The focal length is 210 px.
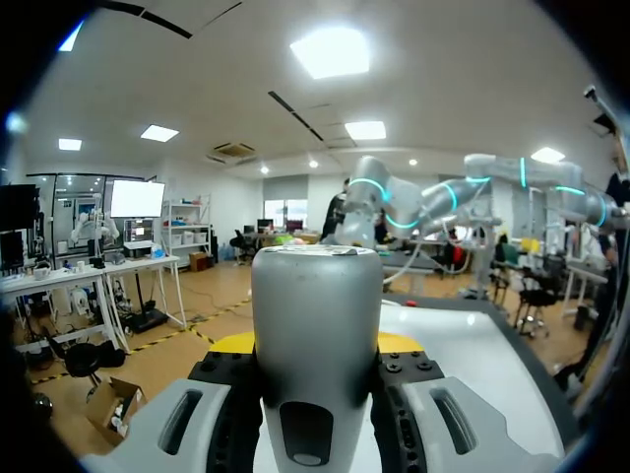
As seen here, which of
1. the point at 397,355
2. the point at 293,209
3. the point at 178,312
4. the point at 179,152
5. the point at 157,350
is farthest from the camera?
the point at 293,209

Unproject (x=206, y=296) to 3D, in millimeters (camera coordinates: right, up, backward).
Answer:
(-1638, -756, -2624)

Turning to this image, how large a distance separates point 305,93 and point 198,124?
5.838 ft

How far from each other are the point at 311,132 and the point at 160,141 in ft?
9.347

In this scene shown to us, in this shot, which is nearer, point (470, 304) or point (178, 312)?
point (470, 304)

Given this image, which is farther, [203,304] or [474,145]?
[474,145]

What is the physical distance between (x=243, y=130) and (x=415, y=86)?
105.09 inches

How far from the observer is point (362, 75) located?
1.648 m

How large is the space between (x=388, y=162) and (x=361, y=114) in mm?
1933

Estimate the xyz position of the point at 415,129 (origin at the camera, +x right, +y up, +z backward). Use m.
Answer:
(1.534, 1.825, -2.725)

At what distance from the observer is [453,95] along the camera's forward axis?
160.9 centimetres

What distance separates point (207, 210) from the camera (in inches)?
179.08

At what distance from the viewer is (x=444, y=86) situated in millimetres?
1508

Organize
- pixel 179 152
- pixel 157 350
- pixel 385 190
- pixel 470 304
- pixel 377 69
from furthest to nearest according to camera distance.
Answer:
pixel 179 152 → pixel 377 69 → pixel 157 350 → pixel 470 304 → pixel 385 190

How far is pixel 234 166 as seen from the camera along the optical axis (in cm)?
462.8

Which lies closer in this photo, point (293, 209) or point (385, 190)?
point (385, 190)

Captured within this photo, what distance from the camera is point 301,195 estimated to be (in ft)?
17.816

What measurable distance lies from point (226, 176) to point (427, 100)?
485.8 centimetres

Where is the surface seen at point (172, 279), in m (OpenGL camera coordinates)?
(-2.758, -0.669, -3.166)

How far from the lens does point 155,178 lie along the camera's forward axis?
3534mm

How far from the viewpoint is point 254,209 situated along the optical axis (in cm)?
582.0

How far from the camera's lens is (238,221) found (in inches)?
211.80

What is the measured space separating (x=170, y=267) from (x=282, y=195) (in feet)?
11.302
